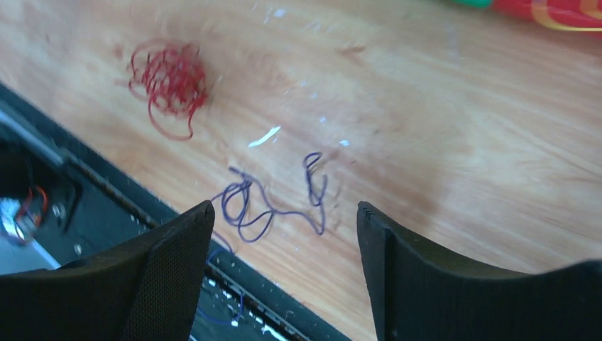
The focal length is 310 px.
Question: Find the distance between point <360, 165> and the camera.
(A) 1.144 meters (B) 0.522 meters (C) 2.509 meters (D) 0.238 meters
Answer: (D) 0.238 meters

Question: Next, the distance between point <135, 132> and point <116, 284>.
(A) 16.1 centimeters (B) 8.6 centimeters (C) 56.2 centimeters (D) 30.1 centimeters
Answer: (D) 30.1 centimeters

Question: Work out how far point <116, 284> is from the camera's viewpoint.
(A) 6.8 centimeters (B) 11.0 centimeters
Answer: (A) 6.8 centimeters

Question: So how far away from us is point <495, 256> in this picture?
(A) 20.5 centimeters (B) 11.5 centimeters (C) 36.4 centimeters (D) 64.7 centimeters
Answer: (A) 20.5 centimeters

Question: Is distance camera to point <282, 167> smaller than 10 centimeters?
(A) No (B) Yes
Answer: (A) No

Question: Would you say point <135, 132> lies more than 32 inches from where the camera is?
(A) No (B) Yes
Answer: (A) No

